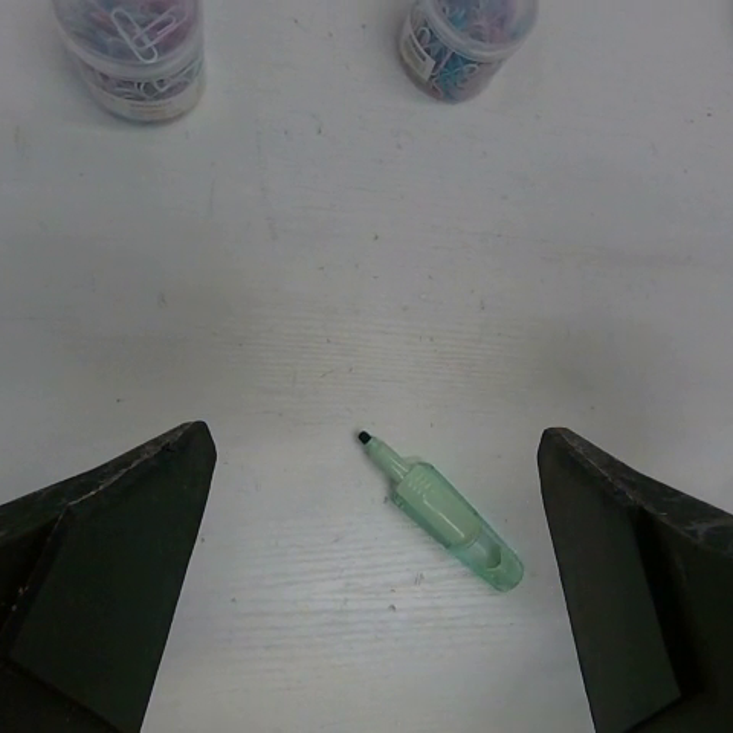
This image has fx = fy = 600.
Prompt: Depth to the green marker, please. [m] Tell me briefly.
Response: 0.305 meters, roughly.

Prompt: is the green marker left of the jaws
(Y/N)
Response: N

